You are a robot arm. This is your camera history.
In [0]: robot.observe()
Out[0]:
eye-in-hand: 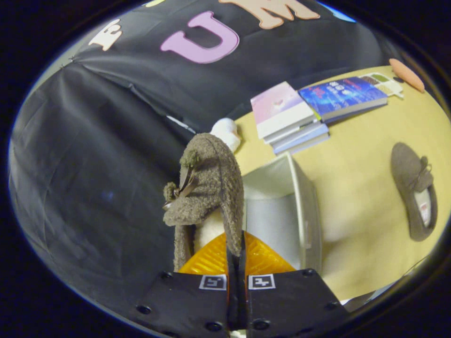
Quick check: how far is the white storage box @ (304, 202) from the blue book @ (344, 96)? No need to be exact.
Approximately 0.38 m.
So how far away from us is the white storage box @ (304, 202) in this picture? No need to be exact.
0.17 m, roughly.
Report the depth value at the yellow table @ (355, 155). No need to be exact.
0.26 m or so.
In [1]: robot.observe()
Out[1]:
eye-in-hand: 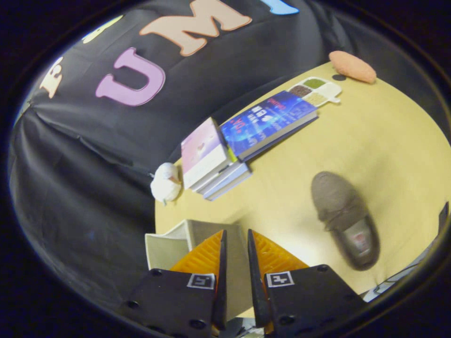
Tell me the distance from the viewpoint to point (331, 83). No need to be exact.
The camera is 0.35 m from point (331, 83).
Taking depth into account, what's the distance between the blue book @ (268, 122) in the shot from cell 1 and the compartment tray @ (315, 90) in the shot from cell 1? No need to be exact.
approx 0.23 m
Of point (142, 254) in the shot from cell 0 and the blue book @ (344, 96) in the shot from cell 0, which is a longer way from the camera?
Probably point (142, 254) in the shot from cell 0.
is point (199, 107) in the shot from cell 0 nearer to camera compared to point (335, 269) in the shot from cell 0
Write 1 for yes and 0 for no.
0
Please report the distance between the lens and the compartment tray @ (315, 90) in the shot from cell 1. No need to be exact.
Estimated at 0.38 m.
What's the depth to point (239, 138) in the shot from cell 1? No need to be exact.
Point (239, 138) in the shot from cell 1 sits about 0.41 m away.
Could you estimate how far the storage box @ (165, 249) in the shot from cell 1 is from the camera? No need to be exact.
That's 0.34 m.
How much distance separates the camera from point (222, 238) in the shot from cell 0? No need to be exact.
Its depth is about 0.12 m.
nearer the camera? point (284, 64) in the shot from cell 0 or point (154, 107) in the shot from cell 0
Point (284, 64) in the shot from cell 0 sits closer.
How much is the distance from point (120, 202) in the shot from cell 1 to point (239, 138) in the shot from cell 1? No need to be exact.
It's about 0.72 m.
